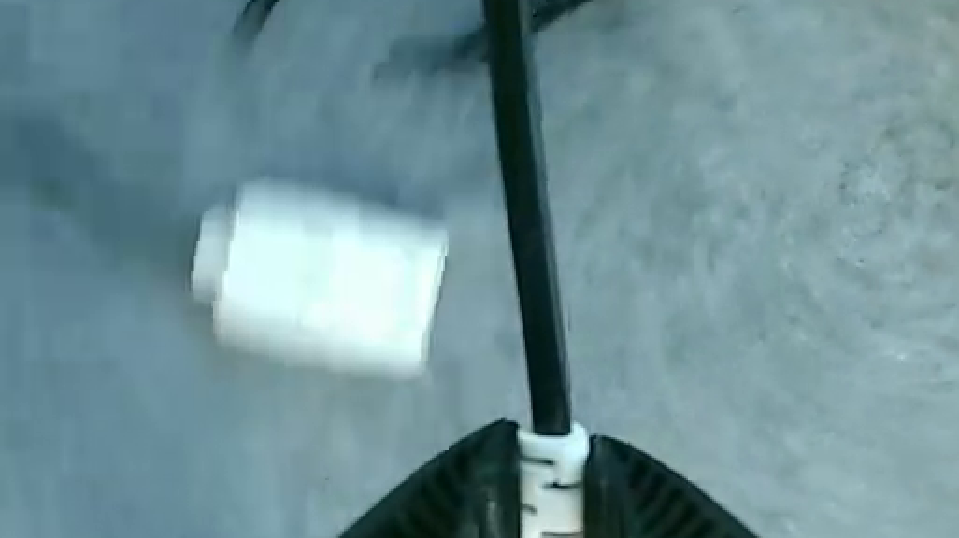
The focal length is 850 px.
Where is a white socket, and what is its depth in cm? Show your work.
Position in the image: (322, 277)
Opposite edges: (195, 255), (438, 299)
Apparent span = √((438 − 195)² + (299 − 255)²) = 247 px
True span ≈ 6.3 cm
Depth = focal length × true span ÷ apparent span = 850 × 6.3 ÷ 247 = 21.7 cm
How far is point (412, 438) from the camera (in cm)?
23.6
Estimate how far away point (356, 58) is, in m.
0.227
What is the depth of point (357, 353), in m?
0.232
